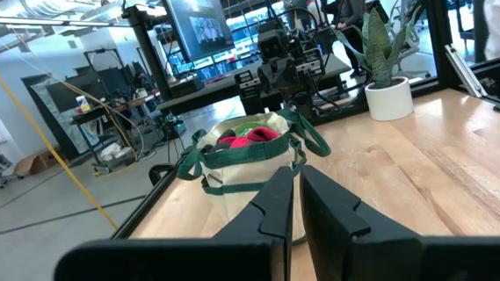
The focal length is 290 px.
Input: Which direction, left or right, aligns the end effector with the bag near 237,169?
Output: To bring the tool in line with the bag near 237,169, nudge it left.
Input: How far forward, along the gripper's axis, is the bag near 237,169 from the tips of the jaws?
Output: Moving straight along its axis, the tool tip reaches the level of the bag near 237,169 after 18.7 cm.
